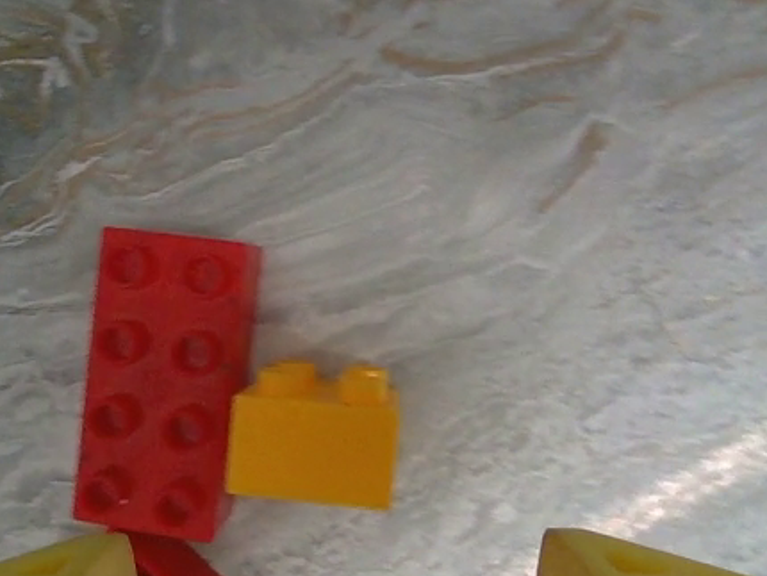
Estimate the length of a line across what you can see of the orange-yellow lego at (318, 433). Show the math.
Actual span: about 3.2 cm
Edges: (231, 426), (398, 440)
Span in the image = sqrt((398 - 231)^2 + (440 - 426)^2) = 168 px
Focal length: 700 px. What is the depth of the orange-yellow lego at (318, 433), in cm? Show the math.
Depth = focal length * actual span / span in the image = 700 * 3.2 / 168 = 13.3 cm
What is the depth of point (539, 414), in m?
0.157
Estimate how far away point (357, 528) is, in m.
0.162
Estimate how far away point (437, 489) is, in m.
0.160
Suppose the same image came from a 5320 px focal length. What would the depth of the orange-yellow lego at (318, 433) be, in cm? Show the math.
Depth = focal length * actual span / span in the image = 5320 * 3.2 / 168 = 101.3 cm
